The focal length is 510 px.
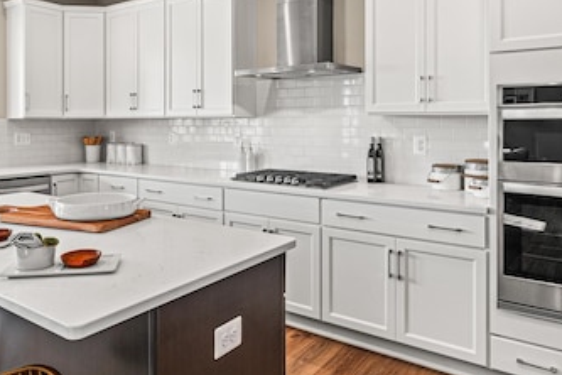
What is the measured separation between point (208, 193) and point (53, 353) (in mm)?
2155

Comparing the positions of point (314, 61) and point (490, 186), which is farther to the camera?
point (314, 61)

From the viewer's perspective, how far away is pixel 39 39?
168 inches

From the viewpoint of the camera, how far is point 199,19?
3978 mm

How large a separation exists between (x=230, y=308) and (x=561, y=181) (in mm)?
1692

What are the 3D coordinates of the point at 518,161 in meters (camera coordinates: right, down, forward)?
(1.09, -0.14, 2.60)

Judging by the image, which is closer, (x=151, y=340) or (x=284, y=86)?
(x=151, y=340)

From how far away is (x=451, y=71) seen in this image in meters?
3.06

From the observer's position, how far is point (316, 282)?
328cm

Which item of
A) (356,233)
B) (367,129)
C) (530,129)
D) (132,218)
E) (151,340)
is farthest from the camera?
(367,129)

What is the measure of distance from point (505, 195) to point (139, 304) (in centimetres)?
201

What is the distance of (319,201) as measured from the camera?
3.20 meters

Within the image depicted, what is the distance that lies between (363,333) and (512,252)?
0.99 metres

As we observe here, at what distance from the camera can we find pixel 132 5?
435cm

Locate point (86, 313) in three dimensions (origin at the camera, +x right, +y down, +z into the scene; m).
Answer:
(-0.44, 0.28, 1.13)

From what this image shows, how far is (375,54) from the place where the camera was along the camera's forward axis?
3283mm

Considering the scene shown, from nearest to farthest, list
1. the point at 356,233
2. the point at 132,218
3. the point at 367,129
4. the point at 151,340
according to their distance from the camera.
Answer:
the point at 151,340 → the point at 132,218 → the point at 356,233 → the point at 367,129

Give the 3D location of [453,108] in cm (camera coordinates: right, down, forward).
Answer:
(96, -46, 307)

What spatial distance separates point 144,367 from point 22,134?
3.96 metres

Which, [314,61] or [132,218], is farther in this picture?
[314,61]

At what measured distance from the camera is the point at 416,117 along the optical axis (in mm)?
3491

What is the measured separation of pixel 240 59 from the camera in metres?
3.96

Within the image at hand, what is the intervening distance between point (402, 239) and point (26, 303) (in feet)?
7.11
